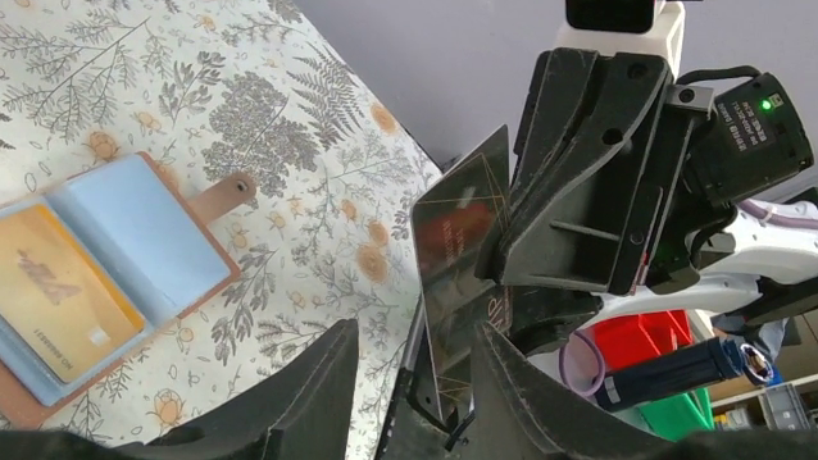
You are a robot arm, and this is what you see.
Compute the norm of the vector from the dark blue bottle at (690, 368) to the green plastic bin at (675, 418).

A straight line from the dark blue bottle at (690, 368) to the green plastic bin at (675, 418) would be 189 millimetres long.

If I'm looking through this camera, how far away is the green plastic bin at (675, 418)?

Along the camera's viewing axis, the green plastic bin at (675, 418) is 852 millimetres out.

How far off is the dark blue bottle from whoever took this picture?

The scene depth at the dark blue bottle is 704 millimetres.

